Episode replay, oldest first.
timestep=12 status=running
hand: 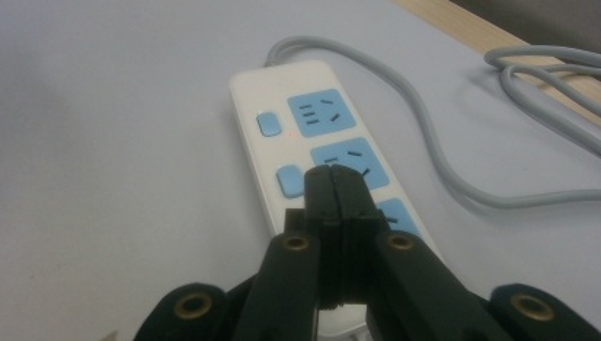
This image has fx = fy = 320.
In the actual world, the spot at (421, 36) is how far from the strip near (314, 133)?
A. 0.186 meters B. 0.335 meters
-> A.
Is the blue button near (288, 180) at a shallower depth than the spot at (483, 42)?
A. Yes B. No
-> A.
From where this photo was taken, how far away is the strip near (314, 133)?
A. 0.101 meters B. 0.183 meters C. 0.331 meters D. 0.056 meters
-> B.
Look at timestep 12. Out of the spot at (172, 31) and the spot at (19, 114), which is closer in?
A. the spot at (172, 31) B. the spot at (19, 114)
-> B.
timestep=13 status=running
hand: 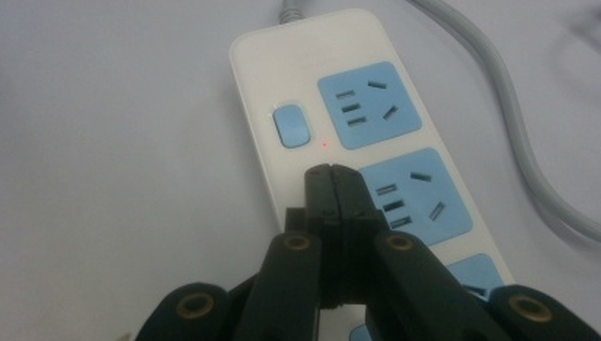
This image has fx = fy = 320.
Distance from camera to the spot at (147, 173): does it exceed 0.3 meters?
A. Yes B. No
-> B.
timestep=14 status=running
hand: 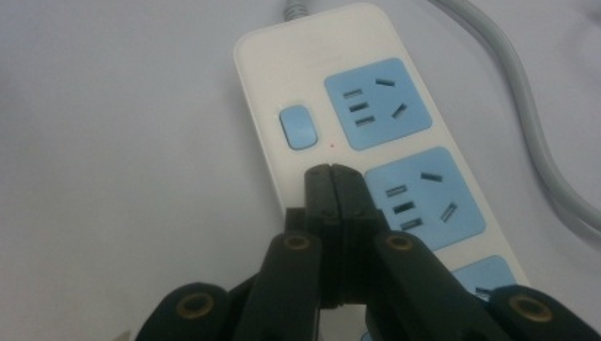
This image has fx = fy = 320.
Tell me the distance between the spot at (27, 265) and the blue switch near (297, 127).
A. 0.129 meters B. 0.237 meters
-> A.
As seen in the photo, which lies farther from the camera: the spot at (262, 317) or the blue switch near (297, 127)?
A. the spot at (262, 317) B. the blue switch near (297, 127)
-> B.
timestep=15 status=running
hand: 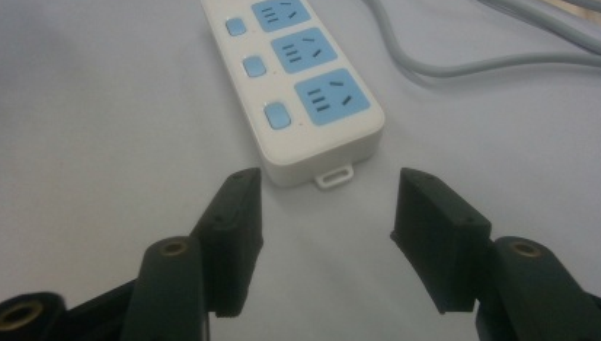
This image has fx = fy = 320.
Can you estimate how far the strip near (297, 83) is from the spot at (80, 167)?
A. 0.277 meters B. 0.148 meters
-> B.
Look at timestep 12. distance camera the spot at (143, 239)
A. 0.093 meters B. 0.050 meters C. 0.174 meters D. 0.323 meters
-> C.
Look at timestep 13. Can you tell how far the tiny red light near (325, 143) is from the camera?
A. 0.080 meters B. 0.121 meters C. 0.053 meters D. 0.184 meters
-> B.
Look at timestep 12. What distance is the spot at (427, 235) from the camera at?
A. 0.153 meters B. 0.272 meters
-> A.
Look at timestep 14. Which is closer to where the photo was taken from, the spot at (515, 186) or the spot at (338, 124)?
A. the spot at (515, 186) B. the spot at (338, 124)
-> B.
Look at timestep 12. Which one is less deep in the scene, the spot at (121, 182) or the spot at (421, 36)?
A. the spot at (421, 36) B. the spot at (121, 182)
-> B.
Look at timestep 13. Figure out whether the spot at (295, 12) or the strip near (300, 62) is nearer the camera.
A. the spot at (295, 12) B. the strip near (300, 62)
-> B.
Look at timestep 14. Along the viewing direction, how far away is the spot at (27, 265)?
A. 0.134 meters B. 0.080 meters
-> A.
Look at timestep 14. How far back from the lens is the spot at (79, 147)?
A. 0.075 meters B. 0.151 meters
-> B.
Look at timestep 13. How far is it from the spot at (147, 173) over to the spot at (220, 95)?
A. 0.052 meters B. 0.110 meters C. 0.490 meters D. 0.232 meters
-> A.
